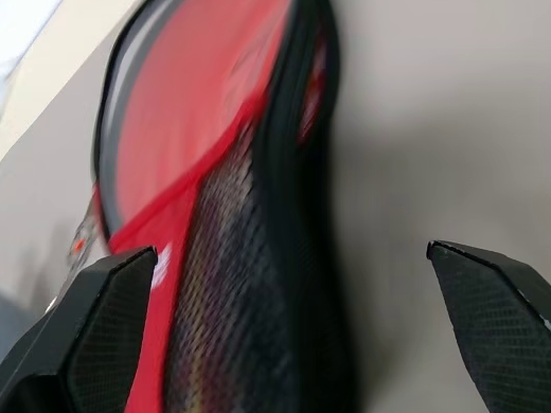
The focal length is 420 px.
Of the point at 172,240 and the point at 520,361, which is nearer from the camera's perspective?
the point at 520,361

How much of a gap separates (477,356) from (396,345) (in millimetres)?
42

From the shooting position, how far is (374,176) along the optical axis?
150 mm

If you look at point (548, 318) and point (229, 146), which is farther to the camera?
point (229, 146)

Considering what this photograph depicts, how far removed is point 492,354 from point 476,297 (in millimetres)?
11

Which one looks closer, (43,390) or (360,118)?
(43,390)

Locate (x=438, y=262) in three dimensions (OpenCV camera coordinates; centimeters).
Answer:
(4.0, 1.4, 10.5)

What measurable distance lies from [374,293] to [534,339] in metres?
0.068

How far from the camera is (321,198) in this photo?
160 mm

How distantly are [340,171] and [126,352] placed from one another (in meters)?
0.105

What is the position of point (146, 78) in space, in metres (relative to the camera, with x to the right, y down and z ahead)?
(-0.084, -0.083, 0.269)

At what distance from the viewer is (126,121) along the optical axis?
10.58 inches

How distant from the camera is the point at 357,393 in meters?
0.130

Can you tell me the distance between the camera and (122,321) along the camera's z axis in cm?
7.8

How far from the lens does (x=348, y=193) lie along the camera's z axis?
0.506 ft

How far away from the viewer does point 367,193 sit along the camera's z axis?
150 millimetres

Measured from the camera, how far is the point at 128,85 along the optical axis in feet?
0.923

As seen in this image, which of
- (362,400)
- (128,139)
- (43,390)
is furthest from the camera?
(128,139)

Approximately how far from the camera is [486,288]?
0.275 ft

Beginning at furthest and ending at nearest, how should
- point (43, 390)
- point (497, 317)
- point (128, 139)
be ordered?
point (128, 139) → point (497, 317) → point (43, 390)

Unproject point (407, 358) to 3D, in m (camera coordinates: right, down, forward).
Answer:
(0.039, 0.045, 0.124)
